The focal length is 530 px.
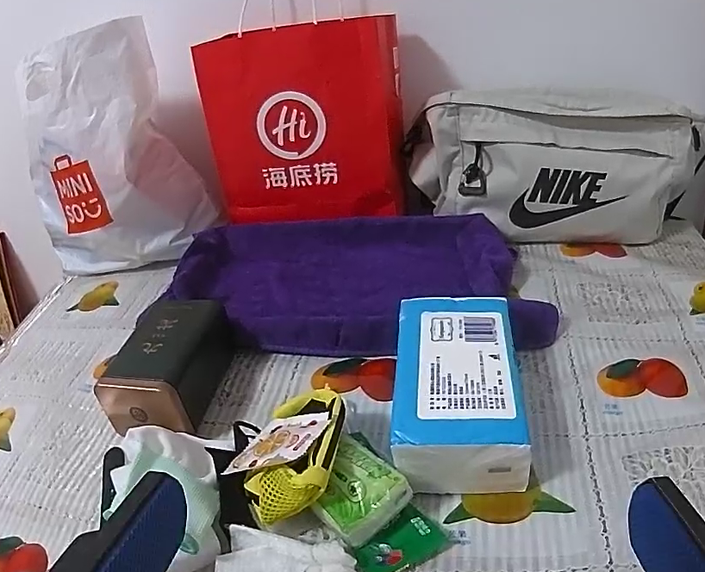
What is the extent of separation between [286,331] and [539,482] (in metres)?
0.255

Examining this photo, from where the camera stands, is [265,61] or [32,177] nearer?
[265,61]

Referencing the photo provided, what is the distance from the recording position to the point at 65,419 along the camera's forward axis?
0.449m

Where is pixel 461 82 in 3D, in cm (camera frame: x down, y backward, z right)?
(-27.9, -67.4, 14.2)

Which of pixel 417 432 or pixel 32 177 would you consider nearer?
pixel 417 432

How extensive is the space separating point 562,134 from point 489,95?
0.097m

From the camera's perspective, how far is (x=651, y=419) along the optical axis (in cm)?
36.1

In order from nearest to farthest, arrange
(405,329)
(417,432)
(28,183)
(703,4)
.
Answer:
(417,432) < (405,329) < (703,4) < (28,183)

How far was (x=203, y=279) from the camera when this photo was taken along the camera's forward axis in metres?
0.598

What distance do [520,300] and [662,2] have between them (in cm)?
50.2

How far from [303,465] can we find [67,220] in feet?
1.678

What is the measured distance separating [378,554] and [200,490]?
123mm

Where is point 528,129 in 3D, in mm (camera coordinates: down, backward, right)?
(-183, -570, 198)

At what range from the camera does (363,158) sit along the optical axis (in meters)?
0.616

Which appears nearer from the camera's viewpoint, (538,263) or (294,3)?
(538,263)

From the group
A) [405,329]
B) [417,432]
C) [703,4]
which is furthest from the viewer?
[703,4]

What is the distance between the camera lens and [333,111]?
0.592 m

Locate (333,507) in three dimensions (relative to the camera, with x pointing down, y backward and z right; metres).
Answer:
(0.135, -0.307, -0.013)

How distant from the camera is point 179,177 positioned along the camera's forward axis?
65.1 centimetres

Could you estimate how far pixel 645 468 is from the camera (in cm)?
32.0

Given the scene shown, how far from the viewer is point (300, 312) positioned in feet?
1.773

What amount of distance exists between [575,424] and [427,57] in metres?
0.511

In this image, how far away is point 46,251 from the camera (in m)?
0.898
